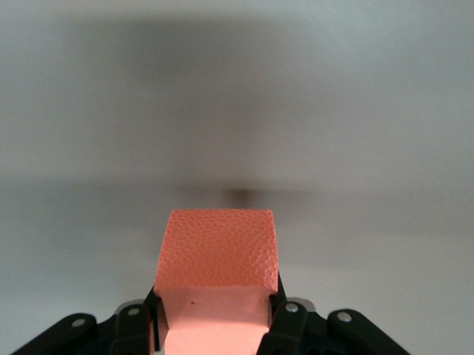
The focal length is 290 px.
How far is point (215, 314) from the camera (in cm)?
13.2
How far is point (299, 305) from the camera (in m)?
0.116
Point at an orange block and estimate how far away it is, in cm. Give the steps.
Pixel: (216, 281)
Opposite edges: (155, 282), (277, 282)
Size in the image = 277 - 155 = 122 px
Real size ≈ 5.4 cm
Depth = focal length * real size / size in the image = 290 * 5.4 / 122 = 12.8 cm
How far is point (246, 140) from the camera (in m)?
0.200
